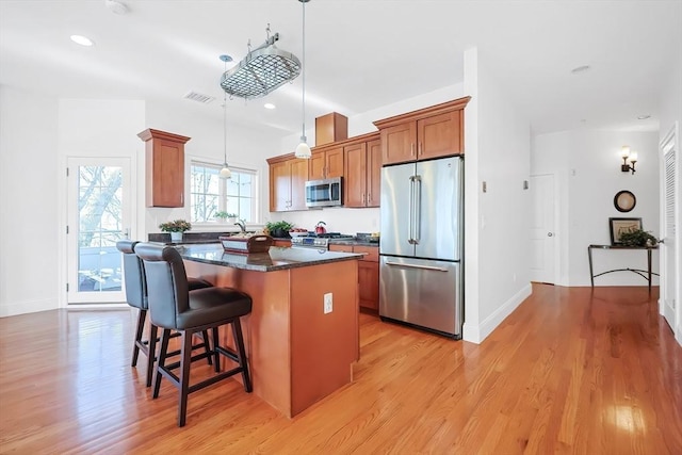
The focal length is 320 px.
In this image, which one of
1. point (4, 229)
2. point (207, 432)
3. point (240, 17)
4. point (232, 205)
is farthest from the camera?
point (232, 205)

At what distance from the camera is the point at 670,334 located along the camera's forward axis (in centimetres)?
334

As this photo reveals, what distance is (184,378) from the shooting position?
74.7 inches

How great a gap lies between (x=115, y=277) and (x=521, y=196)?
6.04 metres

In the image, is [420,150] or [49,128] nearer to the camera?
[420,150]

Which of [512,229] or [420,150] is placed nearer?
[420,150]

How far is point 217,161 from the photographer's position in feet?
17.6

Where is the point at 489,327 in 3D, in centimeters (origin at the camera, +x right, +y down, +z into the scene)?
(158, 107, 344)

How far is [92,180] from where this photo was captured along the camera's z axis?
4.59m

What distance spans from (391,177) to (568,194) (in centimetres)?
413

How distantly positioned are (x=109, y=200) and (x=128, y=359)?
2810 millimetres

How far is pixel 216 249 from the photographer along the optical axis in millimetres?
2842

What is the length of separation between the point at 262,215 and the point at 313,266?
167 inches

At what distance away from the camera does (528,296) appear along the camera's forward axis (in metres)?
5.00

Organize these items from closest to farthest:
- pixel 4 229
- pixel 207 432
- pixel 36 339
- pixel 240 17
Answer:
pixel 207 432 → pixel 240 17 → pixel 36 339 → pixel 4 229

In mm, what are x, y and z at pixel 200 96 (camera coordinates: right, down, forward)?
(-1897, -1774, 4367)

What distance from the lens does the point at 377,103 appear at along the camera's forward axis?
15.3 ft

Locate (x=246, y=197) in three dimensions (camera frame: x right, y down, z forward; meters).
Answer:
(-1.72, -0.54, 5.89)

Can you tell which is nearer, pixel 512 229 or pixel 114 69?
pixel 114 69

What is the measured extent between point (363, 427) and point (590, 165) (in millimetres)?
6316

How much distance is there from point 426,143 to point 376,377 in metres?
2.34

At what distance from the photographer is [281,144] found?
252 inches

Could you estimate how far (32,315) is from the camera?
4.11 metres
